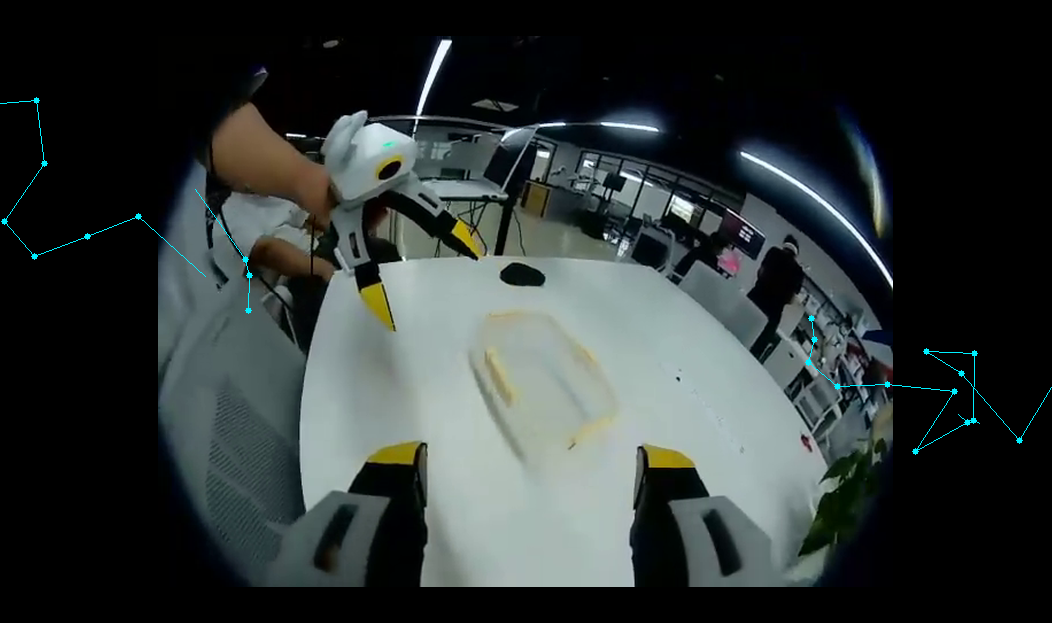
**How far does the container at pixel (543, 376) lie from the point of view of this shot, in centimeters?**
33.3 cm.

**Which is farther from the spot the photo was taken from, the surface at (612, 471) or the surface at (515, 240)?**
The surface at (515, 240).

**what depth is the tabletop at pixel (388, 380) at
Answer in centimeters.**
26.1 cm.

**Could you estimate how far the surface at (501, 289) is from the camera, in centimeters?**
49.6 cm.

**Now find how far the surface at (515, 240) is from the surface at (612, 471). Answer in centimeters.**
322.0 cm.

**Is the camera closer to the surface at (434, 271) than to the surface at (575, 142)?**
Yes.

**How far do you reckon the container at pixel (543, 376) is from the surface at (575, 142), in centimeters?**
638.3 cm.

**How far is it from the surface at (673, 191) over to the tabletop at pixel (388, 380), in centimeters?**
586.2 cm.

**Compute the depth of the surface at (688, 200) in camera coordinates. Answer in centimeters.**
382.9 cm.

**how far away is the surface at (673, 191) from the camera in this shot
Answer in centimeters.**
394.6 cm.

